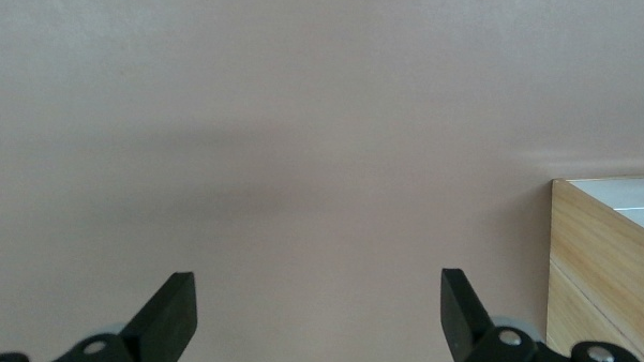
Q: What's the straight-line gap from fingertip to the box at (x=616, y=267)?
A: 39.5 cm
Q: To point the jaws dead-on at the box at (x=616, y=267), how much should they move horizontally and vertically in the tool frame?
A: 28.6 cm to the right / 10.9 cm down
